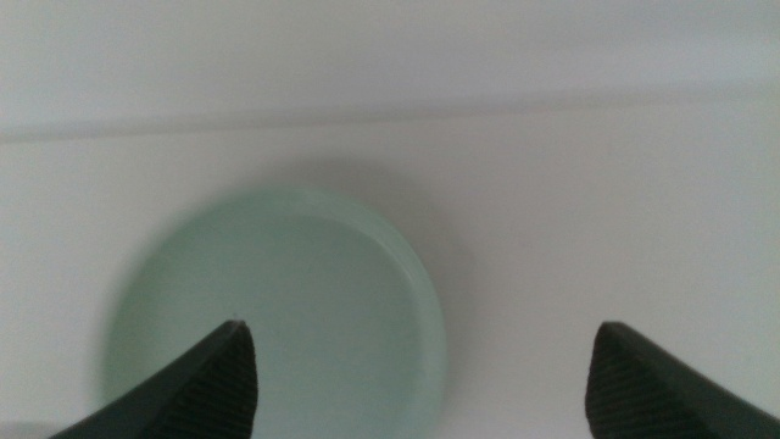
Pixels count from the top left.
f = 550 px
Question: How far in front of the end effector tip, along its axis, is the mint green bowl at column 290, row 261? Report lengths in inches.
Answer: About 7.1 inches.

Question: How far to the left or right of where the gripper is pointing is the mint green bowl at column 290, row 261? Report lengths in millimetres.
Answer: 63 millimetres left.

